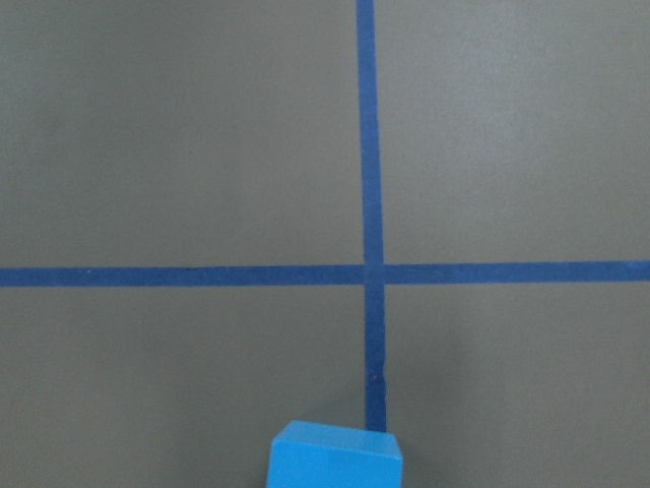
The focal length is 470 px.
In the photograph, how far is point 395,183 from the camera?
0.783ft

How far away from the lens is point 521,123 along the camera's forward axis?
241mm

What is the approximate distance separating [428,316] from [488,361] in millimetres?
34

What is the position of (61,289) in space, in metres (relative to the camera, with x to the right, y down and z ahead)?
(-0.135, 0.024, 0.239)

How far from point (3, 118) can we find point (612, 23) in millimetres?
338

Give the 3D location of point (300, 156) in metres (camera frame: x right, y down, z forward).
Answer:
(-0.013, -0.045, 0.245)

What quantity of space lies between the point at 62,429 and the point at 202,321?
0.083 meters

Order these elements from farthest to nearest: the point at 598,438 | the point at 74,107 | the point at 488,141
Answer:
the point at 74,107
the point at 488,141
the point at 598,438

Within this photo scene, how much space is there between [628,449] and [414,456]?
3.69 inches

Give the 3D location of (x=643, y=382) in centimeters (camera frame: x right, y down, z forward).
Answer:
(14.4, 6.4, 21.1)

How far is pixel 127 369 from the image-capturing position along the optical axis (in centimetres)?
22.8

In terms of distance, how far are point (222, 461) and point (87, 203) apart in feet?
0.485

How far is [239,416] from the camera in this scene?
0.220 m

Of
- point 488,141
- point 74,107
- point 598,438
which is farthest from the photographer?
point 74,107

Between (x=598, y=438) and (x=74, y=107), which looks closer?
(x=598, y=438)

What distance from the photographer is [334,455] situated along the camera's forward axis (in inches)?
6.35

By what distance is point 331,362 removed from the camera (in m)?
0.222

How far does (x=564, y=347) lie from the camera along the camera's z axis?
21.7 cm

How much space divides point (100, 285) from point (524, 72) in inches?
9.68

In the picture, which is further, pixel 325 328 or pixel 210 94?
pixel 210 94

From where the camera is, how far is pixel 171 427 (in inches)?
8.71

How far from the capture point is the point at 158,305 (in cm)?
23.4

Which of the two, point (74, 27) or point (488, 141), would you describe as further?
point (74, 27)
